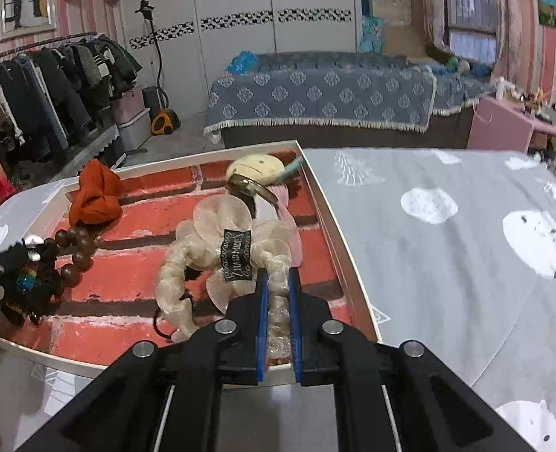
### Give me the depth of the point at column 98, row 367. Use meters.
The depth is 0.102 meters.

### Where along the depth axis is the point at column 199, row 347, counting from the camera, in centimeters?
About 6.8 centimeters.

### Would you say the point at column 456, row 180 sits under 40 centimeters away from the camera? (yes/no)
yes

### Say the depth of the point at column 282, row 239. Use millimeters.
I'd estimate 138 millimeters.

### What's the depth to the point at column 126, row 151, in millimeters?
The depth is 2381 millimeters.

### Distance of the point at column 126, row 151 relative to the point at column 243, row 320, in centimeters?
Approximately 290.8 centimeters.

